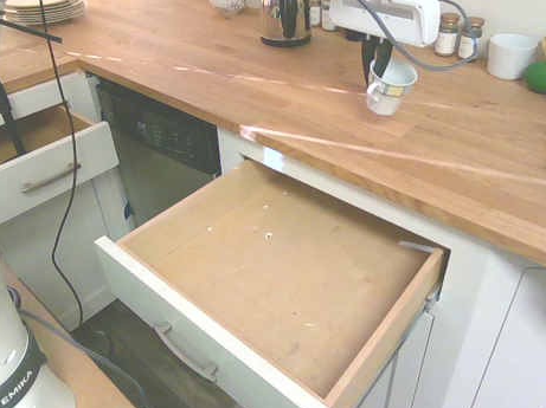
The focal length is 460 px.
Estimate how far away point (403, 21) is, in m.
0.729
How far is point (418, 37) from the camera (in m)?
0.719
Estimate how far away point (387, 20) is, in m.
0.748
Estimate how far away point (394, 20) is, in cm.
73.9
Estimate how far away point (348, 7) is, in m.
0.795
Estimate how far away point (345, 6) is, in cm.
79.9
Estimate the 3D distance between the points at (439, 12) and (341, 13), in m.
0.172
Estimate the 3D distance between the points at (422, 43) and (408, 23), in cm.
3.9
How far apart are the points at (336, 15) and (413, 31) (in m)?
0.155
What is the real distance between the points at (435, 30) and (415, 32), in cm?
3.0
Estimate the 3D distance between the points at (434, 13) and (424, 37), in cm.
3.7
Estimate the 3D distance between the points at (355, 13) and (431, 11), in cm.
13.8
